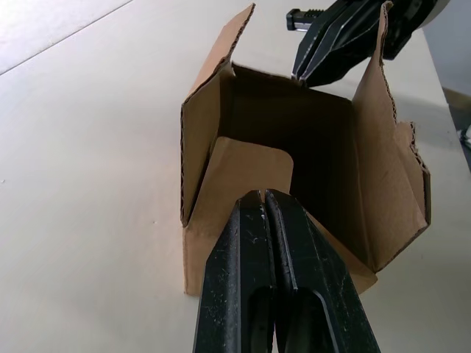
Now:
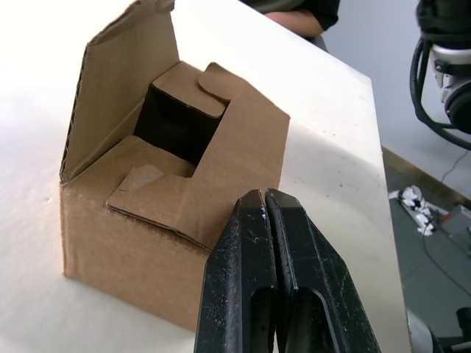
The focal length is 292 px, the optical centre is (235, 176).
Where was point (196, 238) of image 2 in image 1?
hidden
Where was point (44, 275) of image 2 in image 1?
[167, 294]
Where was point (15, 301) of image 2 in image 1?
[153, 319]
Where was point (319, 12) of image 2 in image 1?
out of view
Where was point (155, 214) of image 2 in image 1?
hidden
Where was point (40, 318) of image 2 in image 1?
[176, 330]
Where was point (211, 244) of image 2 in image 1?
on the gripper
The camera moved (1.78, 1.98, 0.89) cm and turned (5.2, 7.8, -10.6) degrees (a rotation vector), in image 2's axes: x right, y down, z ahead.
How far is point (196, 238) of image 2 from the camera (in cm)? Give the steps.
Same point in image 1: hidden, so can't triangulate
Estimated depth ≈ 8.4 cm
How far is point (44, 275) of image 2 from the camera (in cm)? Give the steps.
Same point in image 1: (167, 294)
Lens distortion: small
With the camera's turn undone = (167, 294) rotated by (-5.2, -7.8, 10.6) degrees = (94, 313)
Shift in x = 94 - 44 = 50 px
Pixels from centre = 94 - 235 = -141 px
Depth = (focal length * move right - pixels from centre * move ahead) / shift = (292 * 1.78 - (-141) * 0.89) / 50 = (519.76 - (-125.49)) / 50 = 645.25 / 50 = 12.9 cm
